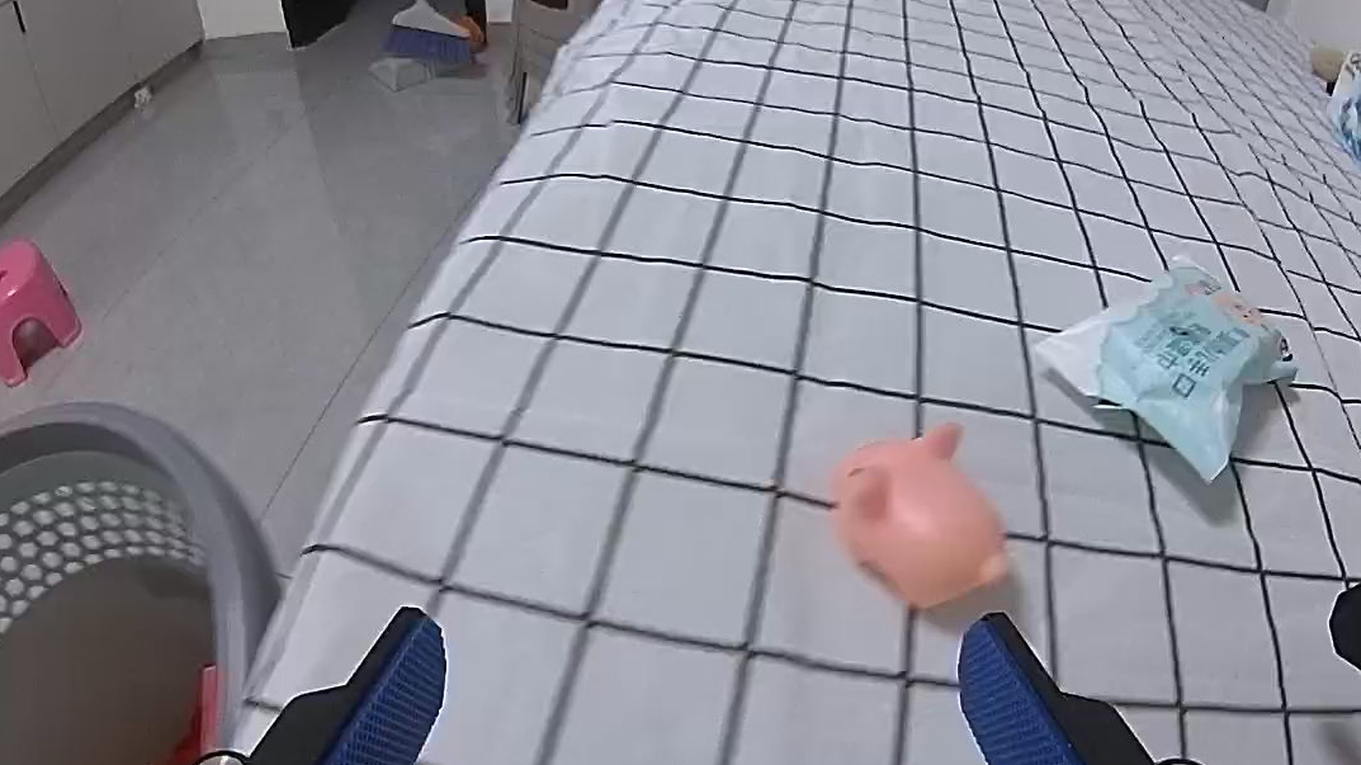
Which way must the camera pan, right or left, for the pink pig toy to arrive at the middle of the frame? Answer: right
If an object sitting exactly at the photo's centre swapped places with the pink pig toy, which way would the pink pig toy move, right or left? Answer: left
